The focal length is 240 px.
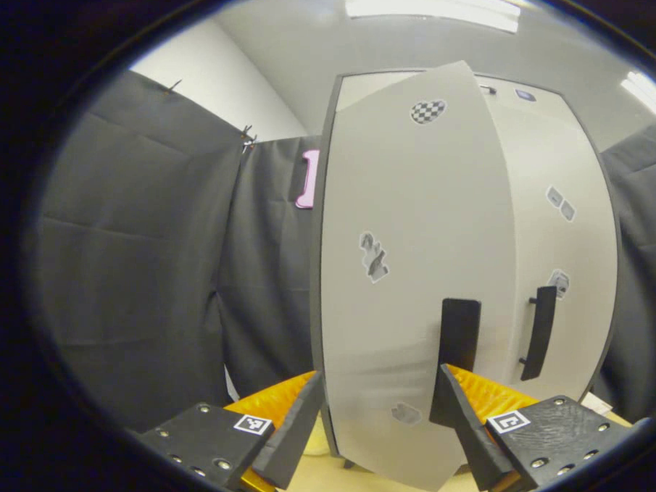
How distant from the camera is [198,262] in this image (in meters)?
0.905

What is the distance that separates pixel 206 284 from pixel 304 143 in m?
0.911

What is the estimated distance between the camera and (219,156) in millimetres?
1030

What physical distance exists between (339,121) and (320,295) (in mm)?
362

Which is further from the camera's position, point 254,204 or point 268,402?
point 254,204

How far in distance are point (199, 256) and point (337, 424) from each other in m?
0.891

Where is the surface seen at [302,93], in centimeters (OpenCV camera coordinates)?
(-38.6, -183.8, 197.5)

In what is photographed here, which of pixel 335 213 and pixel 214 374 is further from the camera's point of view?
pixel 214 374

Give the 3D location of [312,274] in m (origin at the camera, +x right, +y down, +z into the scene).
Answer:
(-0.025, 0.052, 0.370)

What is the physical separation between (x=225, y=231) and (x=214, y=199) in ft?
0.601

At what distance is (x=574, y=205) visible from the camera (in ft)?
0.596

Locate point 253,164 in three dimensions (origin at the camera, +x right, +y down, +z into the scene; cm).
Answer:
(-42.2, -49.3, 114.2)

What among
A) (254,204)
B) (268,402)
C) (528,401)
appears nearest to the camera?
(528,401)

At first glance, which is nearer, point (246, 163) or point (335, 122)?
point (335, 122)

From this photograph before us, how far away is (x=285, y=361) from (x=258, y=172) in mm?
1034

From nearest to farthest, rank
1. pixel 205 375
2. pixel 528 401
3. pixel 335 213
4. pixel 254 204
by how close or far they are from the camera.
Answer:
pixel 528 401 → pixel 335 213 → pixel 205 375 → pixel 254 204

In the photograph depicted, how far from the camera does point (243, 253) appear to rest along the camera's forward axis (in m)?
1.016

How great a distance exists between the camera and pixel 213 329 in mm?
899

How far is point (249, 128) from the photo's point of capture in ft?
4.044

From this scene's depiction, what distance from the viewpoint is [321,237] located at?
369 mm

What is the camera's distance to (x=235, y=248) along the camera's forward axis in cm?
102.6

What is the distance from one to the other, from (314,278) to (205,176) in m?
0.935

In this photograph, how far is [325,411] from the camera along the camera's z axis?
0.331m
